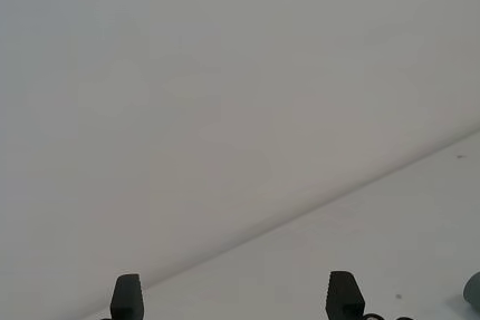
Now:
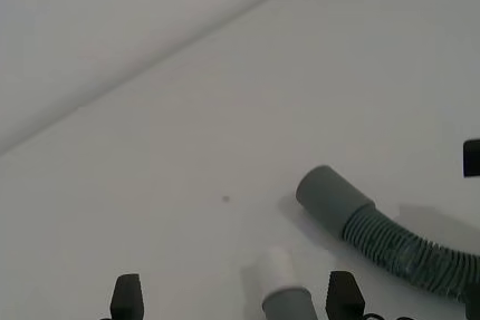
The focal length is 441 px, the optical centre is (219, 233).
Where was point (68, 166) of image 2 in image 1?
[263, 270]
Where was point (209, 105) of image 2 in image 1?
[375, 231]
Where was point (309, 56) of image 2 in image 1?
[459, 197]
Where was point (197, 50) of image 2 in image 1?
[360, 193]
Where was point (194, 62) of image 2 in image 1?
[359, 202]
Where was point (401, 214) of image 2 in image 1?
out of view
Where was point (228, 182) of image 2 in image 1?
[398, 285]
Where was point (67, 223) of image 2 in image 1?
[265, 309]
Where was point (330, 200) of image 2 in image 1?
out of view
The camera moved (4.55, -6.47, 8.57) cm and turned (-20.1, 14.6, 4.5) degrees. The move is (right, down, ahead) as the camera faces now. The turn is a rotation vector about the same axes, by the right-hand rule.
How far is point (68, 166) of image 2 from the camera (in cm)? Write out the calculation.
In image 1: (263, 270)
Lens distortion: small
Without the rotation = (263, 270) rotated by (20.1, -14.6, -4.5) degrees = (145, 112)
Disparity in x = 145 − 68 = 77 px
Pixels from centre = 145 − 219 = -74 px
Depth = (focal length × move right − pixels from centre × move ahead) / disparity = (441 × 4.55 − (-74) × 8.57) / 77 = (2006.55 − (-634.18)) / 77 = 2640.73 / 77 = 34.3 cm
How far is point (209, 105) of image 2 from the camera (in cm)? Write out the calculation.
In image 1: (375, 231)
Lens distortion: small
Without the rotation = (375, 231) rotated by (20.1, -14.6, -4.5) degrees = (255, 65)
Disparity in x = 255 − 209 = 46 px
Pixels from centre = 255 − 219 = 36 px
Depth = (focal length × move right − pixels from centre × move ahead) / disparity = (441 × 4.55 − 36 × 8.57) / 46 = (2006.55 − 308.52) / 46 = 1698.03 / 46 = 36.9 cm
